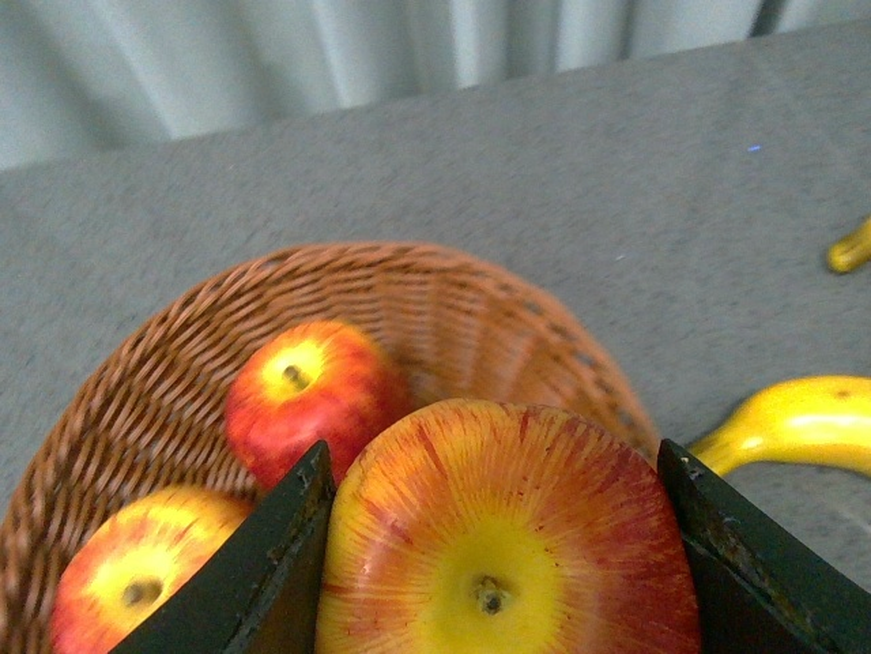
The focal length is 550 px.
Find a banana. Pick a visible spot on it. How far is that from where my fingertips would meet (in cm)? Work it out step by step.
Where the fingertips would meet: at (483, 449), depth ≈ 10.2 cm
Banana: at (806, 418), depth ≈ 22.6 cm
Forward = object depth - fingertip depth = 22.6 - 10.2 = 12.4 cm
Right of the fingertips ≈ 14.7 cm
Down from the fingertips ≈ 1.4 cm
Distance = sqrt(forward^2 + right^2 + down^2) = sqrt(12.4^2 + 14.7^2 + 1.4^2) = 19.3 cm
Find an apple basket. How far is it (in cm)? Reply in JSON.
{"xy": [472, 333], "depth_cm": 24.7}
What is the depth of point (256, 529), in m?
0.07
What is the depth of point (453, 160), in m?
0.39
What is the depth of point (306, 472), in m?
0.08
